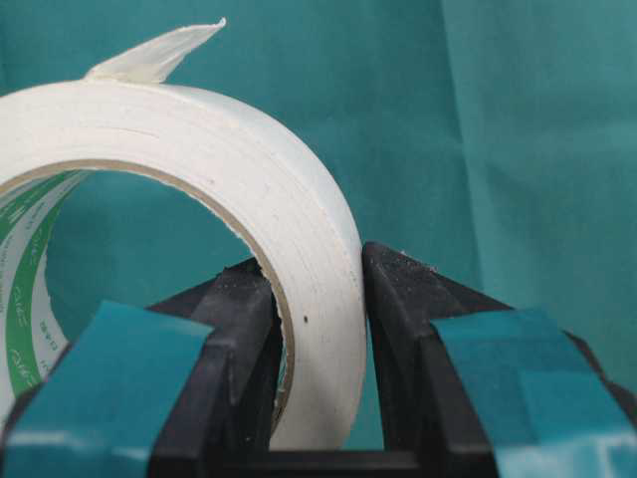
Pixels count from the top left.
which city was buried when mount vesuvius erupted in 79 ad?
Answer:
pompeii was buried by the eruption, along with nearby towns like herculaneum.
The duct tape at x=249, y=169 — depth?
Answer:
4.6 inches.
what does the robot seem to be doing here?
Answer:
it seems to be gripping a roll of white tape by its rim.
How far is it from the duct tape at x=249, y=169 over to the spot at x=410, y=141?
Answer:
8.5 inches.
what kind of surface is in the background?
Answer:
a teal, cloth-like surface
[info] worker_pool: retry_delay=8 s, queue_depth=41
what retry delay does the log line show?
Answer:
the retry delay is 8 s.
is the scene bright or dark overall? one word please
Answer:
bright
